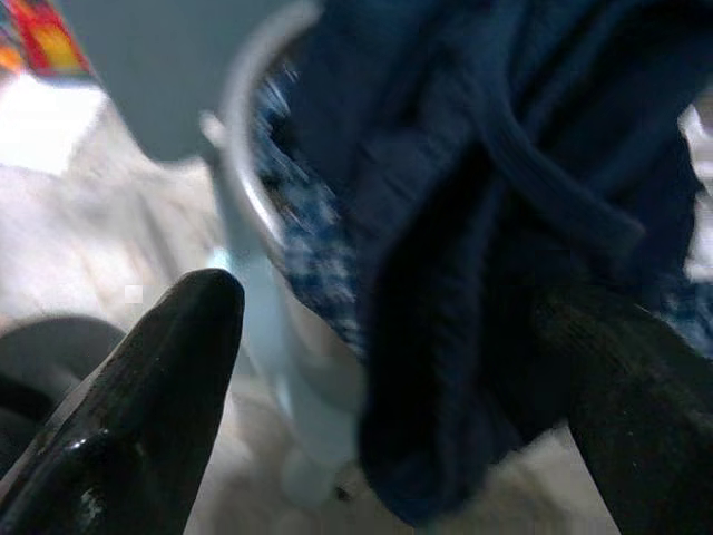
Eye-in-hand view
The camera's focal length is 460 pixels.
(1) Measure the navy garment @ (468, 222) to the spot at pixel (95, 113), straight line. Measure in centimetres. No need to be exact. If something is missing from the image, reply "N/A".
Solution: 107 centimeters
